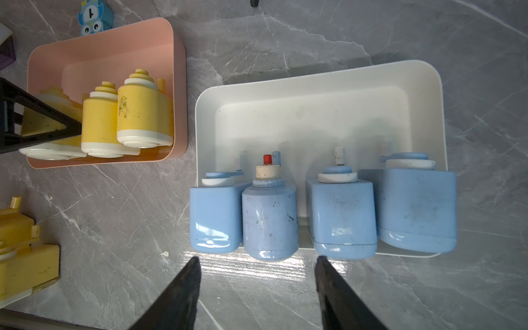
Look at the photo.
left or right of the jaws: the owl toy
left

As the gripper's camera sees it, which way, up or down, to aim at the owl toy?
up

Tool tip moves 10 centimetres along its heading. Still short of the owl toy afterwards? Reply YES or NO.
YES

